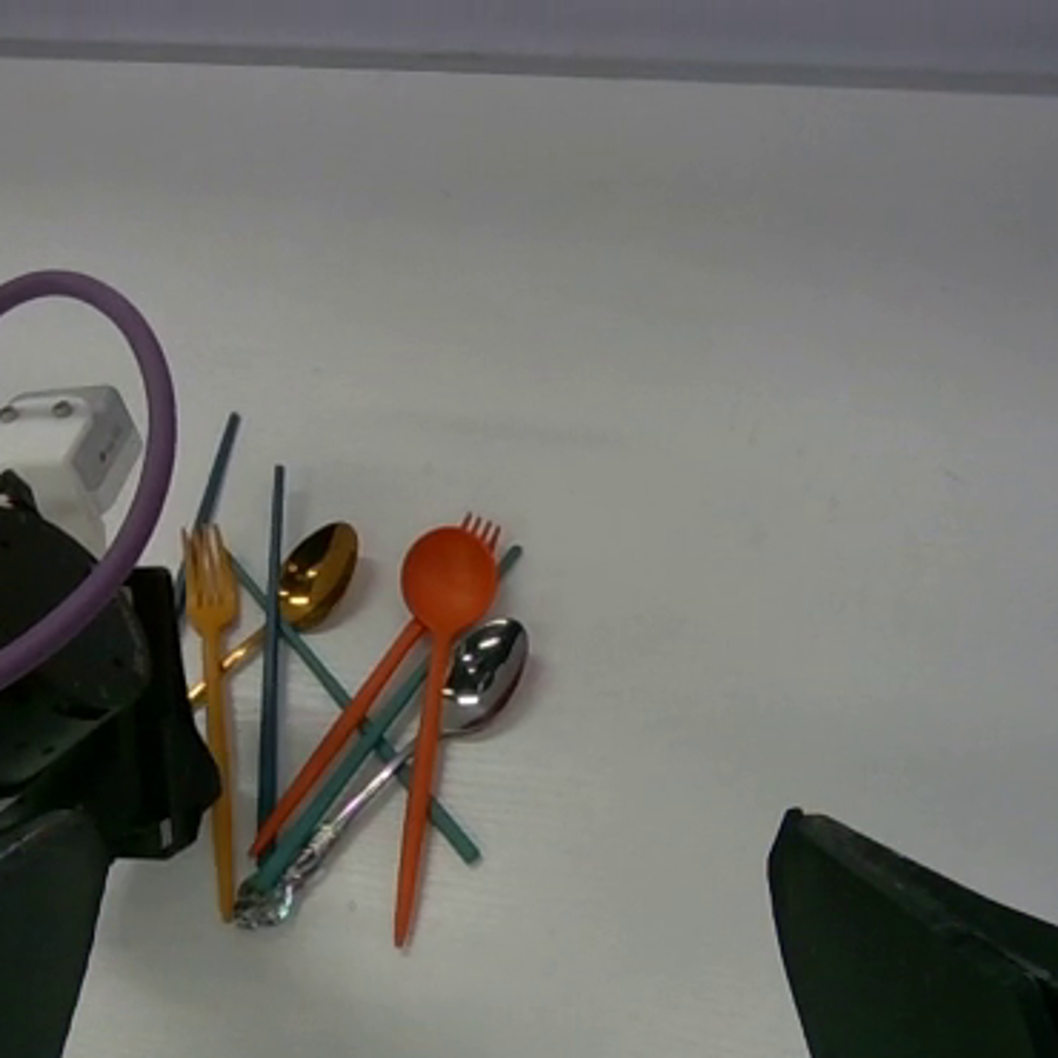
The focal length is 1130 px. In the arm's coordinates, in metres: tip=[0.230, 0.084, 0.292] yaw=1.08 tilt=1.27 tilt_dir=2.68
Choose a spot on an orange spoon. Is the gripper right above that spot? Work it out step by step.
Orange spoon: pixel (433, 553)
Going straight down, the gripper lands at: (531, 1055)
Error right in the picture: about -0.034 m
Error up in the picture: about 0.203 m
Picture right, in the arm's axes = (cos(yaw), sin(yaw)) = (cos(1.08), sin(1.08)) = (0.471, 0.882)
Picture up, in the arm's axes = (-sin(yaw), cos(yaw)) = (-0.882, 0.471)
Move = error right * picture right + error up * picture up = -0.034 * (0.471, 0.882) + 0.203 * (-0.882, 0.471) = (-0.195, 0.066) m
New position = tip + move = (0.230, 0.084) + (-0.195, 0.066) = (0.035, 0.150) m
Distance to move = sqrt((-0.195)^2 + 0.066^2) = 0.206 m
Lined up (within 0.02 m)? 0.206 >= 0.02, so no
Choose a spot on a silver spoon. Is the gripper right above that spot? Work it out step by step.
Silver spoon: pixel (490, 656)
Going straight down, the gripper lands at: (531, 1055)
Error right in the picture: about -0.010 m
Error up in the picture: about 0.152 m
Picture right, in the arm's axes = (cos(yaw), sin(yaw)) = (cos(1.08), sin(1.08)) = (0.471, 0.882)
Picture up, in the arm's axes = (-sin(yaw), cos(yaw)) = (-0.882, 0.471)
Move = error right * picture right + error up * picture up = -0.010 * (0.471, 0.882) + 0.152 * (-0.882, 0.471) = (-0.139, 0.063) m
New position = tip + move = (0.230, 0.084) + (-0.139, 0.063) = (0.091, 0.147) m
Distance to move = sqrt((-0.139)^2 + 0.063^2) = 0.153 m
Lined up (within 0.02 m)? 0.153 >= 0.02, so no
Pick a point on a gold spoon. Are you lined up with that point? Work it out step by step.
Gold spoon: pixel (318, 570)
Going straight down, the gripper lands at: (531, 1055)
Error right in the picture: about -0.083 m
Error up in the picture: about 0.198 m
Picture right, in the arm's axes = (cos(yaw), sin(yaw)) = (cos(1.08), sin(1.08)) = (0.471, 0.882)
Picture up, in the arm's axes = (-sin(yaw), cos(yaw)) = (-0.882, 0.471)
Move = error right * picture right + error up * picture up = -0.083 * (0.471, 0.882) + 0.198 * (-0.882, 0.471) = (-0.214, 0.020) m
New position = tip + move = (0.230, 0.084) + (-0.214, 0.020) = (0.016, 0.104) m
Distance to move = sqrt((-0.214)^2 + 0.020^2) = 0.215 m
Lined up (within 0.02 m)? 0.215 >= 0.02, so no
